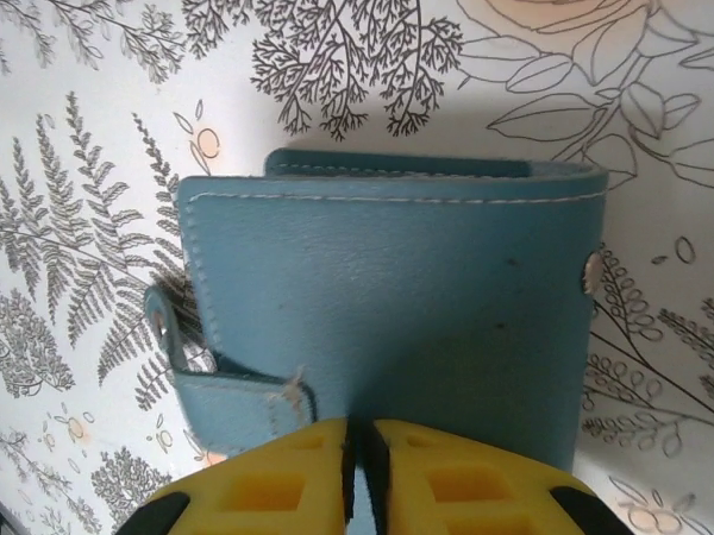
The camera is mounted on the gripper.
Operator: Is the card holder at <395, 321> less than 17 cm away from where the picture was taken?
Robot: yep
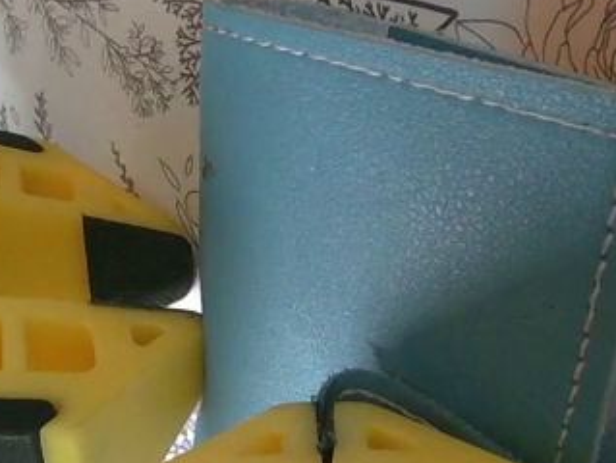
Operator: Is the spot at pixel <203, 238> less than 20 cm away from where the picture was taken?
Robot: yep
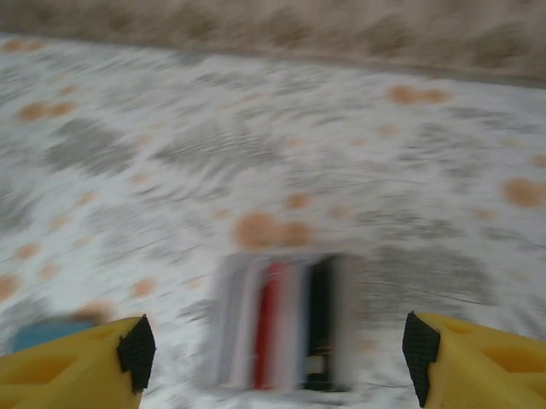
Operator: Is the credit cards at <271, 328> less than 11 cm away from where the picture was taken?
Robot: nope
